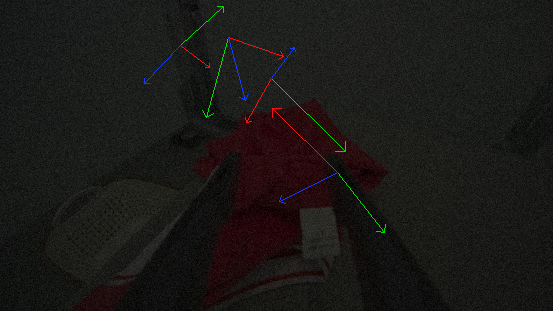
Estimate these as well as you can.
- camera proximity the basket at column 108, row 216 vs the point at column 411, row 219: the point at column 411, row 219
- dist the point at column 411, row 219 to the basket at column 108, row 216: 66.2 centimetres
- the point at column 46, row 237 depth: 39.6 centimetres
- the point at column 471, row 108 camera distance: 52.2 centimetres
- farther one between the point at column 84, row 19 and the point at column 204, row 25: the point at column 204, row 25
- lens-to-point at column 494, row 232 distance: 18.1 centimetres
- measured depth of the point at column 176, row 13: 67.2 centimetres
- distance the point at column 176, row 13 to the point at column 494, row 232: 88.0 centimetres
